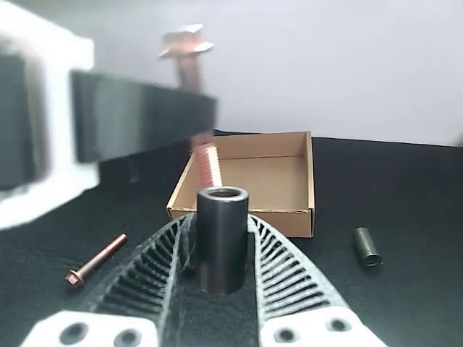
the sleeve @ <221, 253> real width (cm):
1.9
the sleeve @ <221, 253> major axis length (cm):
4.0
